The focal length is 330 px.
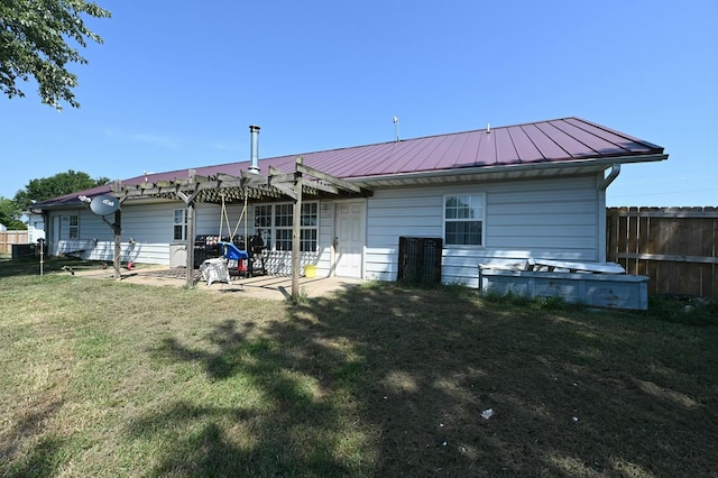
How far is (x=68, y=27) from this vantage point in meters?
9.36

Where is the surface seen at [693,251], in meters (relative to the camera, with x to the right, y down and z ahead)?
(6.35, 0.24, 6.28)

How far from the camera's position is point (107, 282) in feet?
26.5

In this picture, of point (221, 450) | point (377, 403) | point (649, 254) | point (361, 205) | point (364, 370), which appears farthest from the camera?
point (361, 205)

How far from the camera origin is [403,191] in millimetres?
8266

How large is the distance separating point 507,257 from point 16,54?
42.6ft

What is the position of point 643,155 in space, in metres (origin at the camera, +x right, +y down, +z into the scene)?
(4.60, -1.35, 5.36)

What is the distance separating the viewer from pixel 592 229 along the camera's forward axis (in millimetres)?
6422

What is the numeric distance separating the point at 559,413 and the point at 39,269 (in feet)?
47.6

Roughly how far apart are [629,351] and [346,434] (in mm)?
3366

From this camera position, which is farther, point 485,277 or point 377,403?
point 485,277

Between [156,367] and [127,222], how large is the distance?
13.9m

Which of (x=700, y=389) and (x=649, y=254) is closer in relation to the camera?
(x=700, y=389)

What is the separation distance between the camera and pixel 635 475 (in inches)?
71.3

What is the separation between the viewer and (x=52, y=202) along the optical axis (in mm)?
15227

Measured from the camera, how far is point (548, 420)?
233 centimetres

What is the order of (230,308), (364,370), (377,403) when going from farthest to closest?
1. (230,308)
2. (364,370)
3. (377,403)

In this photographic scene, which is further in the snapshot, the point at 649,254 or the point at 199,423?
the point at 649,254

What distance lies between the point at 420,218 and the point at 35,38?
11.0 m

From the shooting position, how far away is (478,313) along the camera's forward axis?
16.6ft

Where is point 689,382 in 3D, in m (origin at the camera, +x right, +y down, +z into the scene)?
(2.90, 1.26, 2.91)

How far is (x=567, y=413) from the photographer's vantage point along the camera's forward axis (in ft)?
7.94

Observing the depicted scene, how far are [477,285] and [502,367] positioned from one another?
4.38 metres
